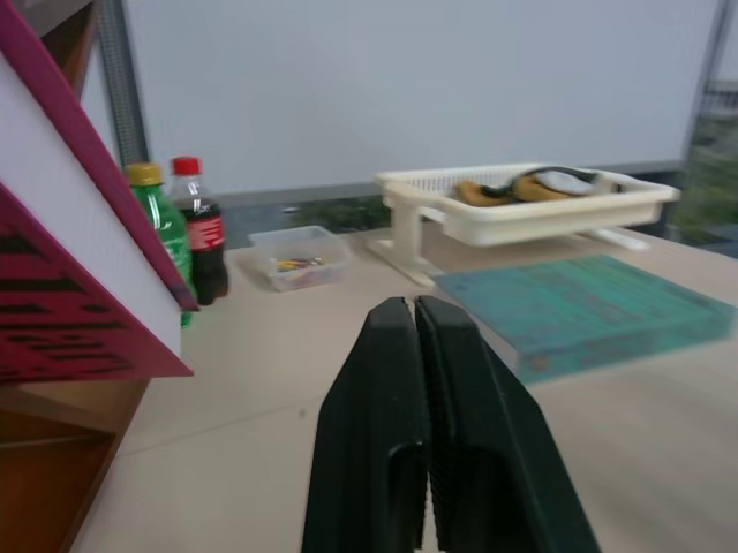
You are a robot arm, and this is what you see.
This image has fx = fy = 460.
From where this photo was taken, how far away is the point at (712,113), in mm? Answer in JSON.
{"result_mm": 1149}

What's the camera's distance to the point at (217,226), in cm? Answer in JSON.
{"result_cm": 49.6}

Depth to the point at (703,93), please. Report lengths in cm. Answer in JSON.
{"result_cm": 111.2}

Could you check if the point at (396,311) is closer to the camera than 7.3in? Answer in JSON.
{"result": true}

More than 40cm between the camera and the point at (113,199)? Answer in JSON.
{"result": false}

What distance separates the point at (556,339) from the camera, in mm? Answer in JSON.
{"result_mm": 371}

